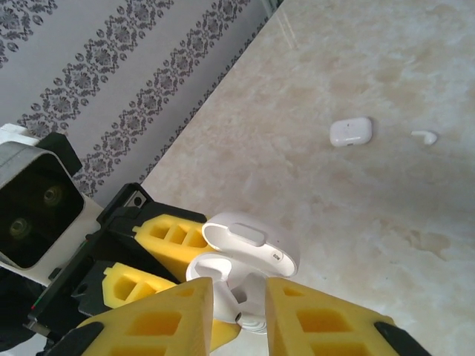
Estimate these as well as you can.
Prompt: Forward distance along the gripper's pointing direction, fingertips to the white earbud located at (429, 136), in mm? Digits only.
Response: 303

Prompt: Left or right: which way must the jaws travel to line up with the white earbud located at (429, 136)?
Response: right

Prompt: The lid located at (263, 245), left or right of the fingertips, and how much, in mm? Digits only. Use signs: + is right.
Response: +10

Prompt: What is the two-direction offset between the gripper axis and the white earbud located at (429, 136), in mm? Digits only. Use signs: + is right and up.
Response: (+256, -42)

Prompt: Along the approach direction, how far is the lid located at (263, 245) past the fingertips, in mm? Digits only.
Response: 26

